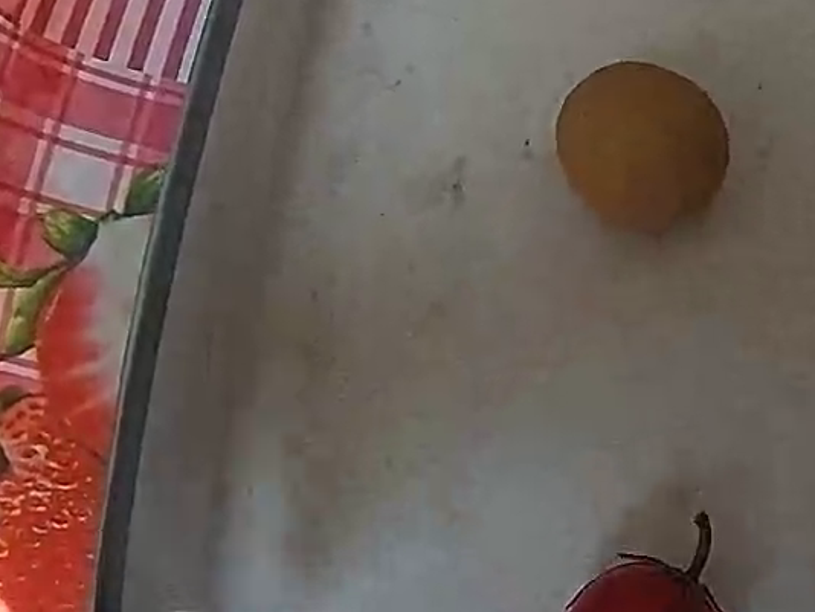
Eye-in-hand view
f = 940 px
With the gripper camera view in mind, would the yellow fruit near x=640, y=130 be narrower than 0.4 inches?
Answer:
no
Toward which side of the image, left or right, must the yellow fruit near x=640, y=130 move to be horizontally centred?
Answer:
left
